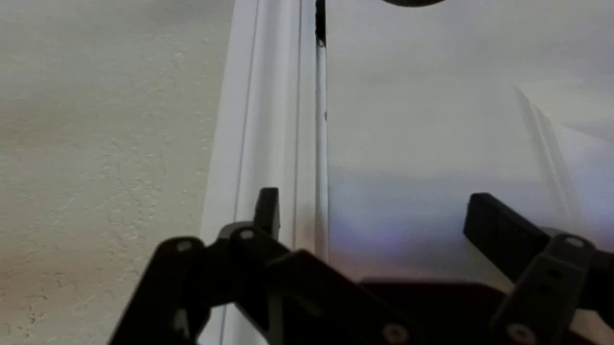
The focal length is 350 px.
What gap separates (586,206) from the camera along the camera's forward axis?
17.0 cm

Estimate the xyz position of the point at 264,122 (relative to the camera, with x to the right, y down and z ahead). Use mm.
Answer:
(-29, -33, 226)

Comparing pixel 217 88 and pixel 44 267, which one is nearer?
pixel 44 267

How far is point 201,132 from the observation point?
247mm

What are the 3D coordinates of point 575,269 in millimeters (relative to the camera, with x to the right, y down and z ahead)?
(72, 26, 95)

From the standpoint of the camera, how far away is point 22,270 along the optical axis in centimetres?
22.0

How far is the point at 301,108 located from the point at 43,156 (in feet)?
0.650

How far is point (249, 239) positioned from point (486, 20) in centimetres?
21.5

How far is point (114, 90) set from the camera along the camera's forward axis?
28.3 cm

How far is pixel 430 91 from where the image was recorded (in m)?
0.213

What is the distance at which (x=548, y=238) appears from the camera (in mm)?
117

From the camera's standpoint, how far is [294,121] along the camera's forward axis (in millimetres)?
222

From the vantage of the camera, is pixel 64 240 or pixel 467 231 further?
pixel 64 240

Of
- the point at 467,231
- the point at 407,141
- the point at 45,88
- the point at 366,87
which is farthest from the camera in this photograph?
the point at 45,88

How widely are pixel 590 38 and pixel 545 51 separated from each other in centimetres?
2.7

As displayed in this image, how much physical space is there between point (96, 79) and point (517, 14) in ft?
1.045

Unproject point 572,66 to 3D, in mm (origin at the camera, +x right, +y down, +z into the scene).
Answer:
(153, -62, 204)

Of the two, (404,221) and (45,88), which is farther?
(45,88)

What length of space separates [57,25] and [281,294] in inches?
15.03

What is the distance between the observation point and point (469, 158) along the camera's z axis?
0.628ft

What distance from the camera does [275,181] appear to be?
0.206m

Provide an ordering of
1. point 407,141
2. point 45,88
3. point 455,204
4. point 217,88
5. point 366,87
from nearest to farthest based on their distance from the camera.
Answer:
point 455,204
point 407,141
point 366,87
point 217,88
point 45,88

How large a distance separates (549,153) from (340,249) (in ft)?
0.396
